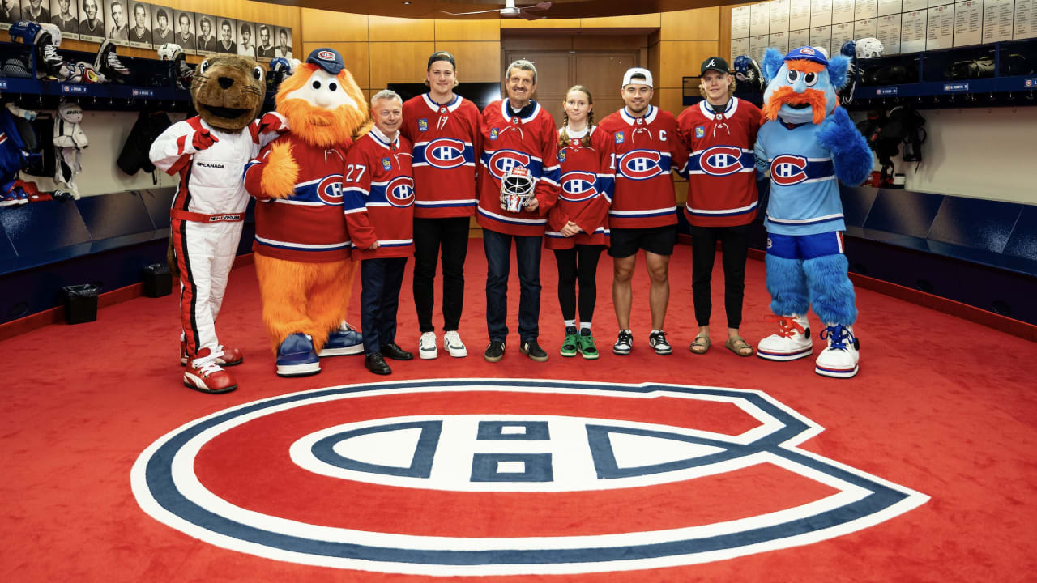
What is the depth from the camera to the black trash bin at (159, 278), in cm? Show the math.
Opposite edges: (156, 263), (156, 297)
Actual size across the view ~ 24.9 cm
Apparent size = 297 - 263 = 34 px
Focal length ~ 820 px
Distance = focal length * actual size / apparent size = 820 * 24.9 / 34 = 600.5 cm
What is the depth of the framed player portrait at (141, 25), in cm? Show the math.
Opposite edges: (140, 2), (140, 47)
Actual size across the view ~ 39.2 cm
Apparent size = 47 - 2 = 45 px
Distance = focal length * actual size / apparent size = 820 * 39.2 / 45 = 714.3 cm
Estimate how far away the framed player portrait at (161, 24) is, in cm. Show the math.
Opposite edges: (154, 5), (156, 49)
Actual size across the view ~ 39.7 cm
Apparent size = sqrt((156 - 154)**2 + (49 - 5)**2) = 44 px
Distance = focal length * actual size / apparent size = 820 * 39.7 / 44 = 739.9 cm
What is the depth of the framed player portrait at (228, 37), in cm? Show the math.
Opposite edges: (226, 18), (226, 53)
Actual size across the view ~ 34.5 cm
Apparent size = 53 - 18 = 35 px
Distance = focal length * actual size / apparent size = 820 * 34.5 / 35 = 808.3 cm
